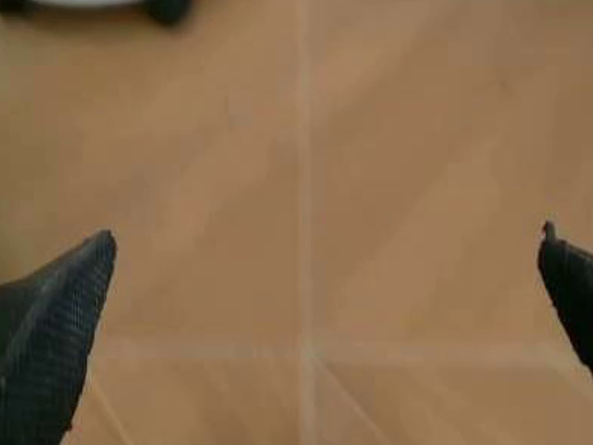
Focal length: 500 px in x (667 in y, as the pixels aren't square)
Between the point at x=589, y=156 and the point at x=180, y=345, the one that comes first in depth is the point at x=180, y=345.
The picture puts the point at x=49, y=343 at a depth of 3 in.
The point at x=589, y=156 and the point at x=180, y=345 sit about 18 in from each other.
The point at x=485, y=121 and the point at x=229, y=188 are 12 in apart.
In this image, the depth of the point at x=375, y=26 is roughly 26 in.
